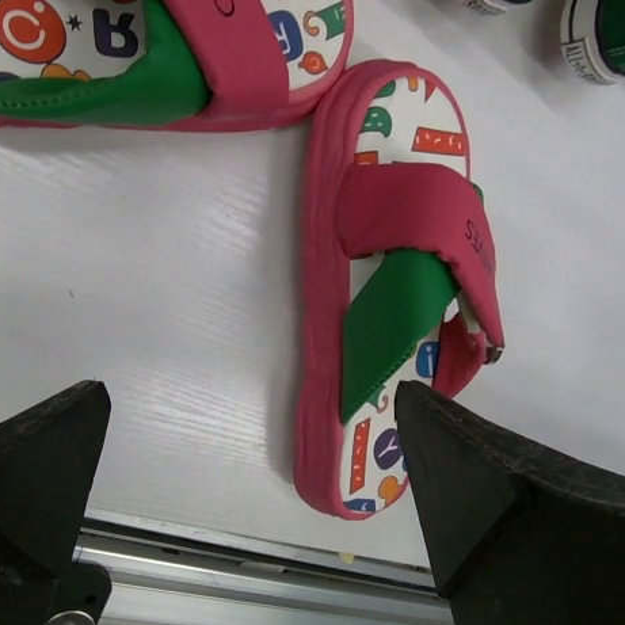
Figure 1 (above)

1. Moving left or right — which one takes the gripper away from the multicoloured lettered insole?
left
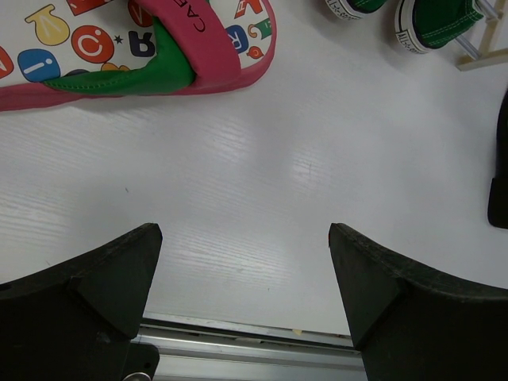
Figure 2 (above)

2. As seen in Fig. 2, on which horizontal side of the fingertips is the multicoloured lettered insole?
left
